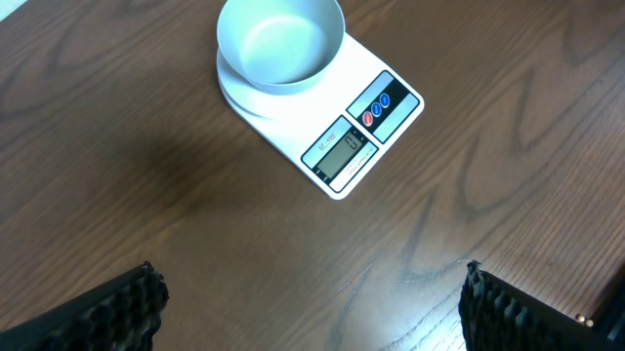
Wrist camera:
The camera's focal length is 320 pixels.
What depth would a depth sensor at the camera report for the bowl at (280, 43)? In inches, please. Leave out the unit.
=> 13.5
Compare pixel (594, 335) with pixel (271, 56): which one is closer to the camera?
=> pixel (594, 335)
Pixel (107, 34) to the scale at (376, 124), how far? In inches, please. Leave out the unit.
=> 13.7
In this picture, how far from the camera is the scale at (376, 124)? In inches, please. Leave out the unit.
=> 13.6
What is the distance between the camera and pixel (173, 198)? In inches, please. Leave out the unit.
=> 13.6
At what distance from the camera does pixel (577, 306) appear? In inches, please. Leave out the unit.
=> 12.6
